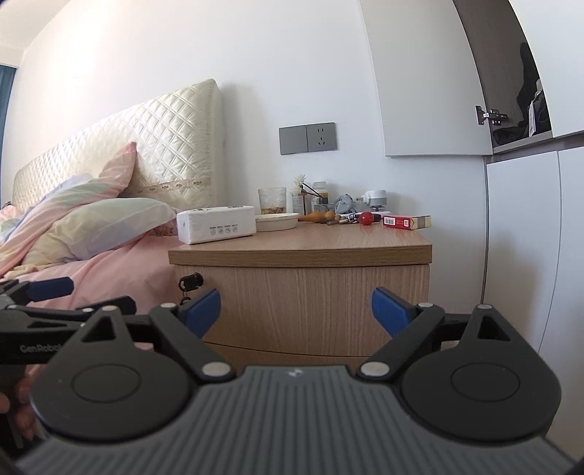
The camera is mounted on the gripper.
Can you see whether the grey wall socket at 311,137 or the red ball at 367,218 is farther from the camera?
the grey wall socket
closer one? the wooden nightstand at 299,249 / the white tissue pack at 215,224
the wooden nightstand
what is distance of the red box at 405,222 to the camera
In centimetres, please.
45.8 centimetres
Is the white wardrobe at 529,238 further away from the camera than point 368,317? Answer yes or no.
yes
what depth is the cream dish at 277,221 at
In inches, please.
22.9 inches
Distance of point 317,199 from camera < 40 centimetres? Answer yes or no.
no
